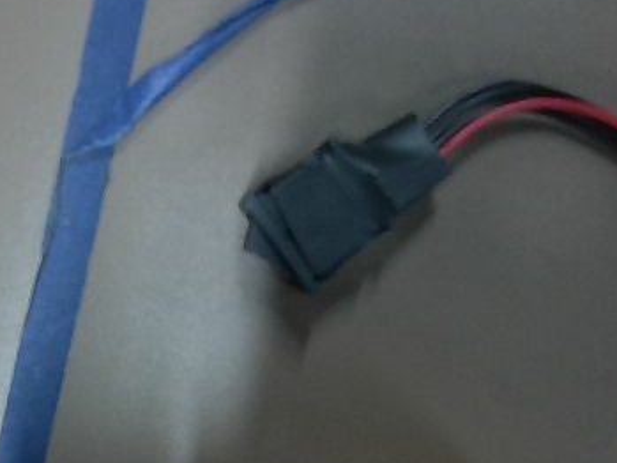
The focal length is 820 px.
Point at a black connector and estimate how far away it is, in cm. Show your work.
Location: (317, 214)
Opposite edges: (263, 257), (421, 123)
Apparent size = sqrt((421 - 263)**2 + (257 - 123)**2) = 207 px
Actual size ~ 3.8 cm
Depth = focal length * actual size / apparent size = 820 * 3.8 / 207 = 15.1 cm
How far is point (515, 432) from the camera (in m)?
0.16
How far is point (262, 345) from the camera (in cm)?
16.3
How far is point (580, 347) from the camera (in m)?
0.16
